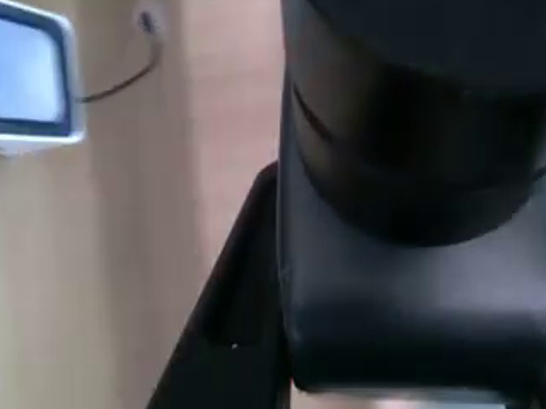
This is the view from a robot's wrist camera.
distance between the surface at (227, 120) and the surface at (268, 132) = 4.5 centimetres
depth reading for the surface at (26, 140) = 38.0 centimetres
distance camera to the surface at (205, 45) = 56.0 centimetres
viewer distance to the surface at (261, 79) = 53.6 centimetres
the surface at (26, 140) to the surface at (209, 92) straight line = 21.6 centimetres
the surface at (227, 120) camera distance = 55.1 centimetres
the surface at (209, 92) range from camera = 55.9 centimetres
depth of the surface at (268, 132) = 53.4 centimetres
